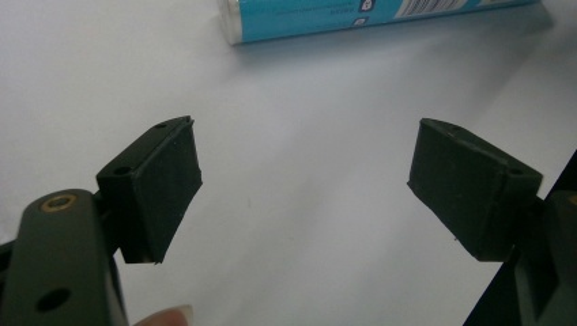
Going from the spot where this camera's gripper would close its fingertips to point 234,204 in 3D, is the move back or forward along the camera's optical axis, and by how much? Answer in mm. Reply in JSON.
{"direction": "forward", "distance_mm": 67}

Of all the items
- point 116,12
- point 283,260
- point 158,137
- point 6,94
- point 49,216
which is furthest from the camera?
point 116,12

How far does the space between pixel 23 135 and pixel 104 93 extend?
5.1cm

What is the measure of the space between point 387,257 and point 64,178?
0.193 meters

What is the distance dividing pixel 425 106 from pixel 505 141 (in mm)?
63

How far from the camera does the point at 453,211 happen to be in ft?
0.291

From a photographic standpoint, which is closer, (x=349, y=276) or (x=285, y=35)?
(x=349, y=276)

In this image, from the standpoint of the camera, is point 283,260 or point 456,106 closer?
point 283,260

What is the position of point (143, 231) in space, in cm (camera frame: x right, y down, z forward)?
(-3.7, 1.8, 7.6)

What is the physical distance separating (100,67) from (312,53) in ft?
0.502

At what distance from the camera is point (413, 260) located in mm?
172

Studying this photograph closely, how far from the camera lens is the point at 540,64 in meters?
0.255

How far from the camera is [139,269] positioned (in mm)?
154

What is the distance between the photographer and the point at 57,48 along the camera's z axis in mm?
207

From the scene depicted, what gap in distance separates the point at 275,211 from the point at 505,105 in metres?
0.201

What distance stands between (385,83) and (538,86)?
0.134m

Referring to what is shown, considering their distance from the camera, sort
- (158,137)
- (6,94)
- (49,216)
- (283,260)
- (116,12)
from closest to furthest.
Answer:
(49,216) → (158,137) → (283,260) → (6,94) → (116,12)

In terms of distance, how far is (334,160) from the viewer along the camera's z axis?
0.635ft

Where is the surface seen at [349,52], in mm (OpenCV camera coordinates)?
(48, -89, 235)

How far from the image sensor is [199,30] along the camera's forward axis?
0.747 feet

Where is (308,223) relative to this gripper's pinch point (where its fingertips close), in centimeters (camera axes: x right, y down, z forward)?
(0.7, 4.0, 6.7)

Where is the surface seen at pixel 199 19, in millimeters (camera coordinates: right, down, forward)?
(-71, -114, 232)

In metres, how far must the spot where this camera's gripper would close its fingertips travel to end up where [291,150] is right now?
0.086

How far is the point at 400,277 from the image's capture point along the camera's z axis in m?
0.167

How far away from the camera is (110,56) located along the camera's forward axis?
209mm

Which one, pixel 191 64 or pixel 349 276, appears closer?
pixel 349 276

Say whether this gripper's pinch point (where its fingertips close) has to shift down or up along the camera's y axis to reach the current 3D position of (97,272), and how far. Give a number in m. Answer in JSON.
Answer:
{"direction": "down", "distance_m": 0.024}
